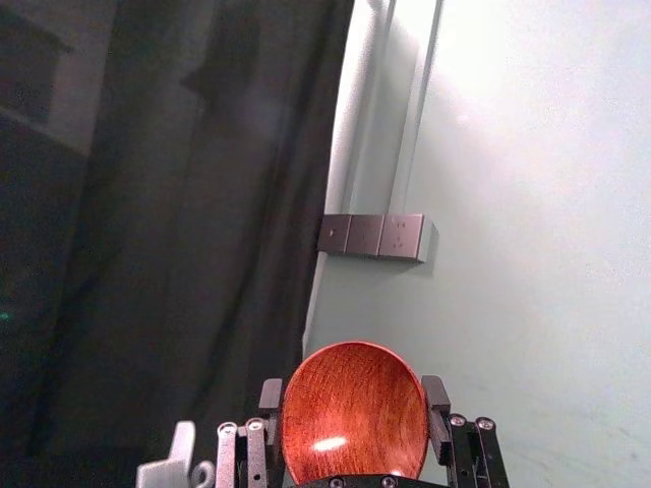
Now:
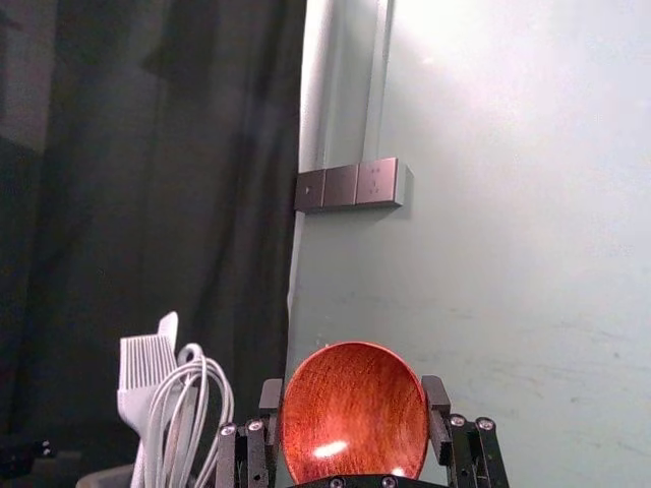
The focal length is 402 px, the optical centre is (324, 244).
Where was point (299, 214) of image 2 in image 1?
[322, 254]
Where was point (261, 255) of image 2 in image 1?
[281, 293]
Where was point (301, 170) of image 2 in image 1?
[327, 211]
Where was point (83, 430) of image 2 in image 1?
[98, 455]
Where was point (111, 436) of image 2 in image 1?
[123, 462]
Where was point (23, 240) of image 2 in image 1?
[57, 273]
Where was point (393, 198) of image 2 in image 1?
[416, 256]
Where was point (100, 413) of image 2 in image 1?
[114, 439]
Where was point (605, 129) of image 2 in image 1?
[641, 217]
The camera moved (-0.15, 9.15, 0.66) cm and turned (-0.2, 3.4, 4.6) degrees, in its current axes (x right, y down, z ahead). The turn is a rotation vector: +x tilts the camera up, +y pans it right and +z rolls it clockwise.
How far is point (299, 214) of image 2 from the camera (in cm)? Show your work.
Match in image 1: (322, 254)
Lens distortion: small
With the camera's turn undone = (322, 254) rotated by (0.2, -3.4, -4.6) degrees = (299, 254)
Disparity in y = 254 − 214 = 40 px
Pixels from centre = 254 − 244 = 10 px
Depth = (focal length × move down − pixels from centre × move ahead) ÷ disparity = (402 × 9.15 − 10 × 0.66) ÷ 40 = (3678.3 − 6.6) ÷ 40 = 3671.7 ÷ 40 = 91.8 cm
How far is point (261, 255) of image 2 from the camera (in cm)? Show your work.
Match in image 1: (281, 293)
Lens distortion: small
With the camera's turn undone = (281, 293) rotated by (0.2, -3.4, -4.6) degrees = (261, 296)
Disparity in y = 296 − 255 = 41 px
Pixels from centre = 296 − 244 = 52 px
Depth = (focal length × move down − pixels from centre × move ahead) ÷ disparity = (402 × 9.15 − 52 × 0.66) ÷ 41 = (3678.3 − 34.32) ÷ 41 = 3643.98 ÷ 41 = 88.9 cm
